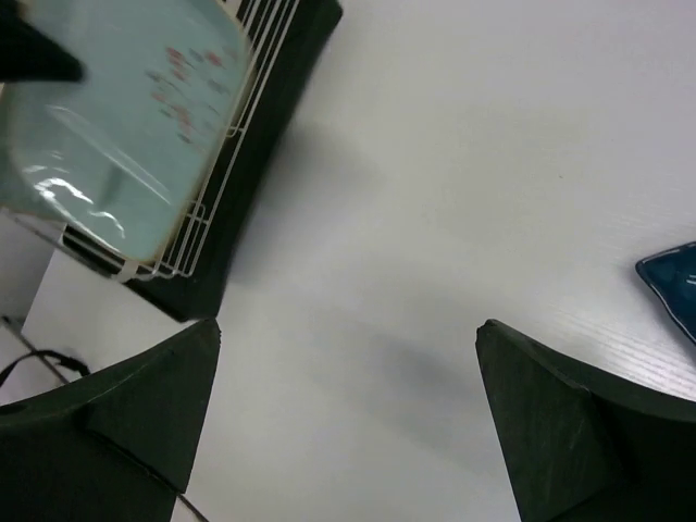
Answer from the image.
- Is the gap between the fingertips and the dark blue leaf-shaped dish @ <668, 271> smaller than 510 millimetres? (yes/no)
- yes
